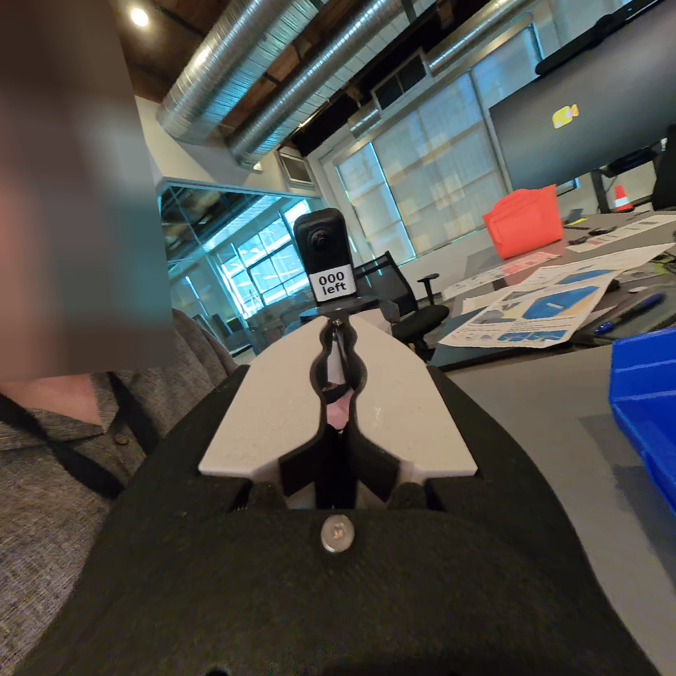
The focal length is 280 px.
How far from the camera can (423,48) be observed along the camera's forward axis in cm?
343.4

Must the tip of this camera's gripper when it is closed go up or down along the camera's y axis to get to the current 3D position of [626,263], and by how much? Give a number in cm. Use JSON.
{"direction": "up", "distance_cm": 14.5}

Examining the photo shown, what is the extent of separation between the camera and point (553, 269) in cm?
79.7

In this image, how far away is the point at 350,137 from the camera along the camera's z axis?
4.484 m

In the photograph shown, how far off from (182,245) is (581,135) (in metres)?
5.263

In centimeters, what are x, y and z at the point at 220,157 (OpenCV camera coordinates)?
(-130.9, -200.5, 315.1)

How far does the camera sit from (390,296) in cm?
236.8

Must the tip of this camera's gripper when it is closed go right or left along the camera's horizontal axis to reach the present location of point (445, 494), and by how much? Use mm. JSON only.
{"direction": "right", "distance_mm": 23}

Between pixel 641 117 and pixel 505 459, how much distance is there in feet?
12.688

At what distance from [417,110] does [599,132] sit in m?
2.601

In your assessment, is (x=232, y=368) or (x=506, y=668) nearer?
(x=506, y=668)

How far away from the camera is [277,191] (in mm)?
3884

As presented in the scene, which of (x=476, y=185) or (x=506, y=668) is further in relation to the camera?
(x=476, y=185)

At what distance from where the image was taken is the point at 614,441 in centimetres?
26.8

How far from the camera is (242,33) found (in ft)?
6.824

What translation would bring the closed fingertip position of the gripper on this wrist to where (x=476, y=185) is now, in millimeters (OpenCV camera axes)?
(2066, -2268, 4094)

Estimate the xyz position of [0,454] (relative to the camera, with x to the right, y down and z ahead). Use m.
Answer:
(-0.245, 0.085, 0.206)

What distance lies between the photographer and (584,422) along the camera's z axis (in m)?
0.303

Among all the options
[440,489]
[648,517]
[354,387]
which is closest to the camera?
[440,489]

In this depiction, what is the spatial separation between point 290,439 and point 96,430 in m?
0.273

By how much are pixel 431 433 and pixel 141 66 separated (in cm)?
399.1

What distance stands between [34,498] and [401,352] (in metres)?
0.283

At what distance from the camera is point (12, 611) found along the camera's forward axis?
0.571 ft

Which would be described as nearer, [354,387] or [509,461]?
[509,461]

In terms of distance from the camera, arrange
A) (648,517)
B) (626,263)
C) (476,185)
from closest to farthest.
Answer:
1. (648,517)
2. (626,263)
3. (476,185)

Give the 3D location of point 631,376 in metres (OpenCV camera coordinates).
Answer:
(0.242, 0.032, 0.234)

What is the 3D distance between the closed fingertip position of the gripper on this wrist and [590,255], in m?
1.213
